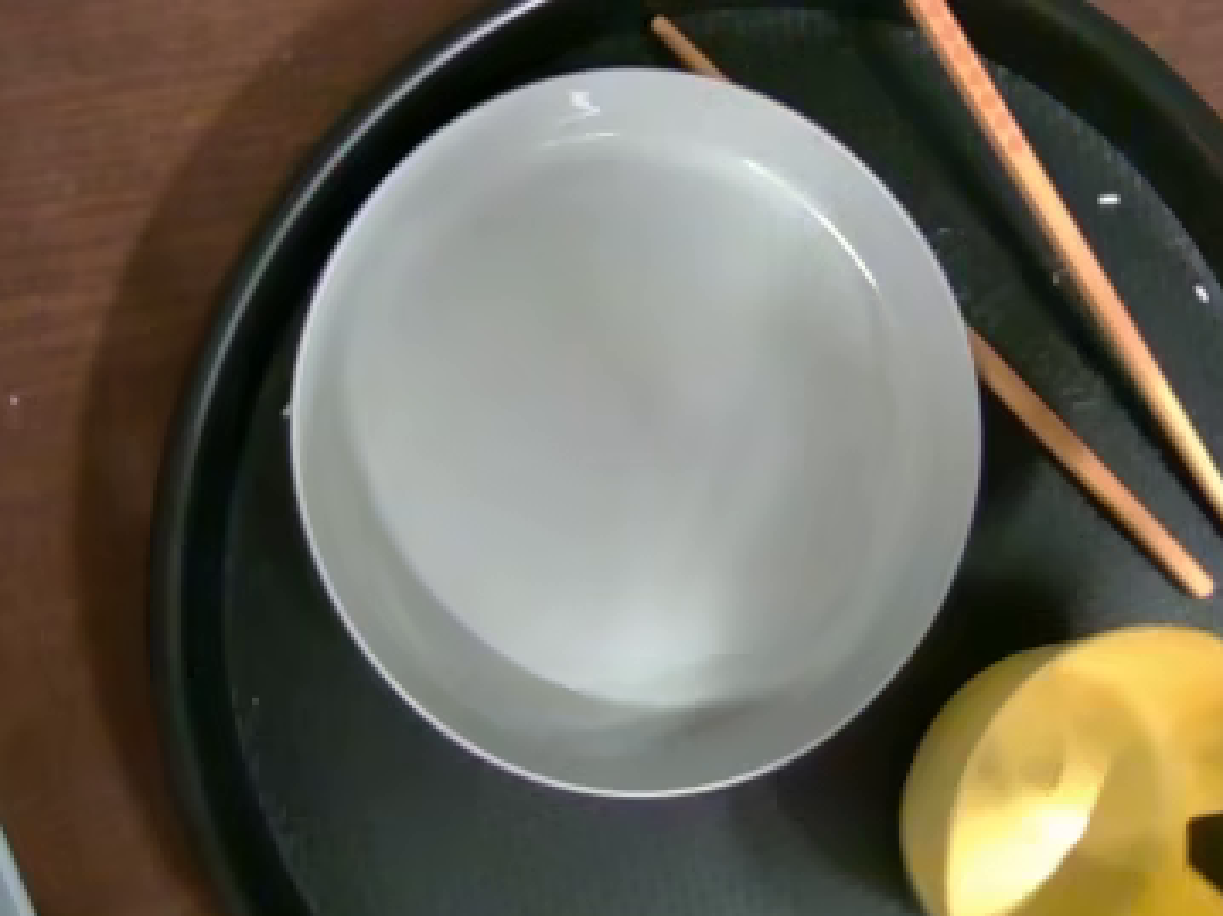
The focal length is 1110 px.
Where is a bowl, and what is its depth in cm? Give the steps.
Pixel: (635, 393)
Opposite edges: (385, 184), (884, 683)
Span in the image = √((884 - 385)² + (683 - 184)²) = 706 px
Physical span ≈ 18.4 cm
Distance = focal length × physical span / span in the image = 1110 × 18.4 / 706 = 28.9 cm
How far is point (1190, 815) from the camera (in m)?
0.326
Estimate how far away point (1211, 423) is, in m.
0.348
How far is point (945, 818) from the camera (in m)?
0.305
